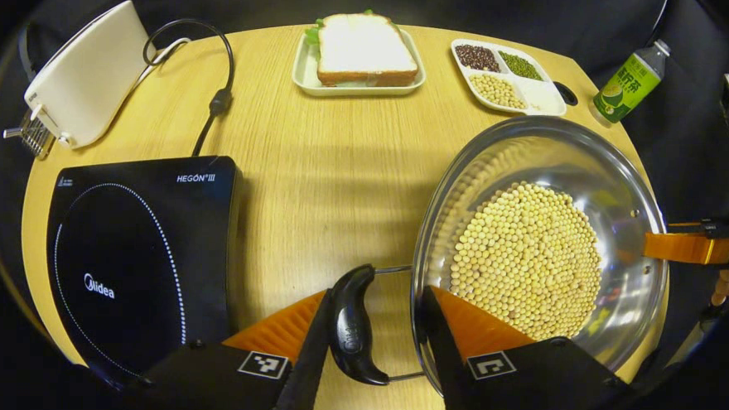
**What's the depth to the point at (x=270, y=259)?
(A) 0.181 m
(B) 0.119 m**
A

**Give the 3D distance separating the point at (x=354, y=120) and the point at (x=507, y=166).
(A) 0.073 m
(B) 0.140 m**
B

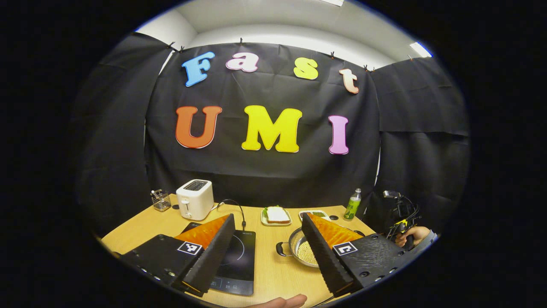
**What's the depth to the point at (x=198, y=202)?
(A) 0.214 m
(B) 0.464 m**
B

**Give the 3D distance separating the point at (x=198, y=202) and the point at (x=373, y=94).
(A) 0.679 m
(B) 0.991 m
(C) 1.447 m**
C

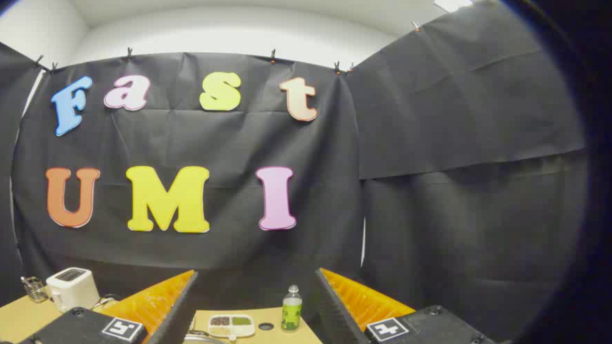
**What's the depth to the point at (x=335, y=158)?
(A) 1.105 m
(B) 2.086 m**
A

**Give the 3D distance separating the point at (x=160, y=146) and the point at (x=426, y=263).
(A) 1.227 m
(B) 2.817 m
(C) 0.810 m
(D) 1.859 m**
A

